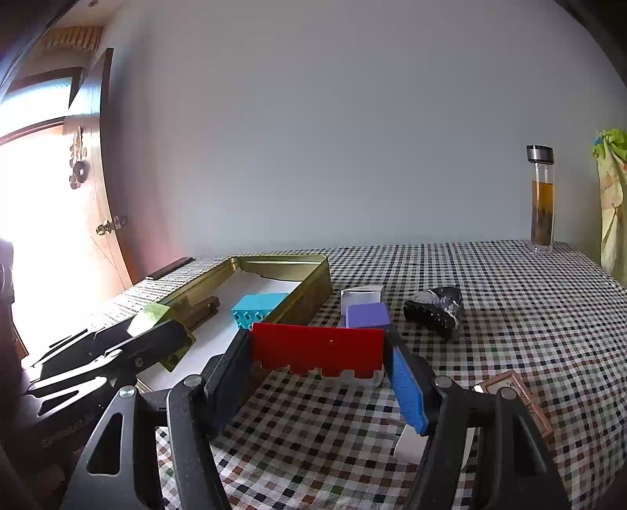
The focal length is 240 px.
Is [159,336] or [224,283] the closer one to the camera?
[159,336]

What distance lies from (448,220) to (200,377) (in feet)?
1.68

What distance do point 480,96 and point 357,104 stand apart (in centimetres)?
27.3

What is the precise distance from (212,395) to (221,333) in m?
0.23

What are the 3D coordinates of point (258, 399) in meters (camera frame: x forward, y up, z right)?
(0.184, -0.113, -0.051)

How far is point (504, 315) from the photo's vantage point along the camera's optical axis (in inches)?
8.37

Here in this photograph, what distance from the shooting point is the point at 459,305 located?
208 millimetres

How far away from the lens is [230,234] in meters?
0.66

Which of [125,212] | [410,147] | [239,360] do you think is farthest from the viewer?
[125,212]

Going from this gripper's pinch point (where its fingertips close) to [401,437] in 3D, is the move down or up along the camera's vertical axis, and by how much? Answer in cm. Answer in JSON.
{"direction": "down", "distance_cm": 6.4}

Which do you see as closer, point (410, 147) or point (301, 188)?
point (410, 147)

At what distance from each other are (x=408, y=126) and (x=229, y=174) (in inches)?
18.25

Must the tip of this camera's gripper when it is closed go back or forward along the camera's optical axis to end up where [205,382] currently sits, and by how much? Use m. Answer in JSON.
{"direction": "back", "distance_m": 0.057}

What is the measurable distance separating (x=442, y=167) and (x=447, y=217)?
106 mm

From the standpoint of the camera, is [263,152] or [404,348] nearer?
[404,348]

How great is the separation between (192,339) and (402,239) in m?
0.47

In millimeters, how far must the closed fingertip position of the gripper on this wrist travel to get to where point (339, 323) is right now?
149

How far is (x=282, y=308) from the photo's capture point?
237 millimetres

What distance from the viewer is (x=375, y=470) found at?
10.9cm

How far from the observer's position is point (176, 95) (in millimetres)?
533

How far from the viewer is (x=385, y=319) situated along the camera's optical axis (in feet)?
0.63

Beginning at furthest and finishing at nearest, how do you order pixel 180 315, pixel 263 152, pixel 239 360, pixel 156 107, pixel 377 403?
pixel 156 107
pixel 263 152
pixel 180 315
pixel 377 403
pixel 239 360

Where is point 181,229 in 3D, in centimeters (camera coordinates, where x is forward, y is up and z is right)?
(73.0, 13.7, -46.7)

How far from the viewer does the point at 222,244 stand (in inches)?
27.00

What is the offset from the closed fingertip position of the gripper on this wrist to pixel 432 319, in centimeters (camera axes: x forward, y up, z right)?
(8.6, -1.2, 11.3)

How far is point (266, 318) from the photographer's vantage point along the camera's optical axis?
213 mm

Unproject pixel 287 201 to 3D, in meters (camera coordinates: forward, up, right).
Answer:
(0.562, 0.163, -0.071)
